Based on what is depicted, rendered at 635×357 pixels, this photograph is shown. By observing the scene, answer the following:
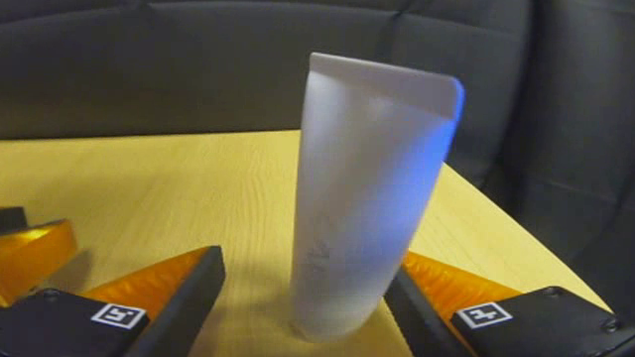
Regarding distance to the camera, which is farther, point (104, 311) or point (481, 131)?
point (481, 131)

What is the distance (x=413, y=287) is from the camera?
10.7cm

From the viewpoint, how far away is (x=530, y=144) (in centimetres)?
44.9

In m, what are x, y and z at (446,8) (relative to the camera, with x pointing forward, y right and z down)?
(0.320, 0.188, -0.261)

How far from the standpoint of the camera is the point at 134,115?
348mm

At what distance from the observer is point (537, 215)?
1.495ft

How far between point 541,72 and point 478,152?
8.99 inches

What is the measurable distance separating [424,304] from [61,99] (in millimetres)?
485

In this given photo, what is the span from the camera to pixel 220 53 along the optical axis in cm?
31.6

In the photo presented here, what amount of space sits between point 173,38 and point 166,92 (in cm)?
8.5

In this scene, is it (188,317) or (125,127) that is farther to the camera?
(125,127)

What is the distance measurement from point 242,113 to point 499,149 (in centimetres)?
49.6

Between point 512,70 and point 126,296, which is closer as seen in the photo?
point 126,296

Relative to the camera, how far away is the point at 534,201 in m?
0.460

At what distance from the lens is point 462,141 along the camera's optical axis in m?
0.500

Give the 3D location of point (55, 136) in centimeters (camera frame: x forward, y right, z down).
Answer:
(33.2, -42.2, -6.4)

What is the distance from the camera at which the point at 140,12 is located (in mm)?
247

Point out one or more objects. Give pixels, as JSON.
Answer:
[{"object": "white tube", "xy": [362, 198]}]
